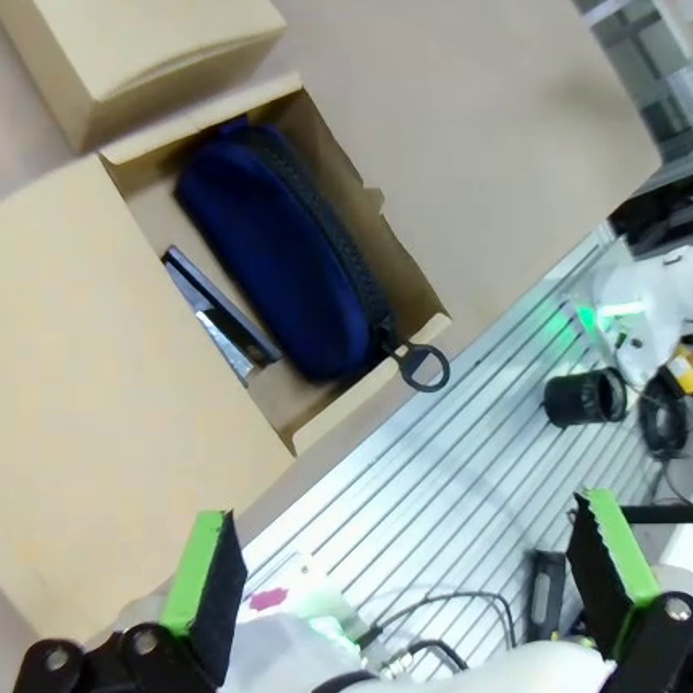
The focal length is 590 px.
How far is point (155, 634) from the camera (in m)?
0.09
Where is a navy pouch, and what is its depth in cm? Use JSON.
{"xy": [244, 189], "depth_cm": 42.1}
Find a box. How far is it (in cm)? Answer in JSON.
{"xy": [55, 390], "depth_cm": 30.7}
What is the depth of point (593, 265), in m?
0.99
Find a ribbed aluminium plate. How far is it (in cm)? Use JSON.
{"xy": [443, 503], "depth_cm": 73.5}
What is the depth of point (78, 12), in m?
0.33
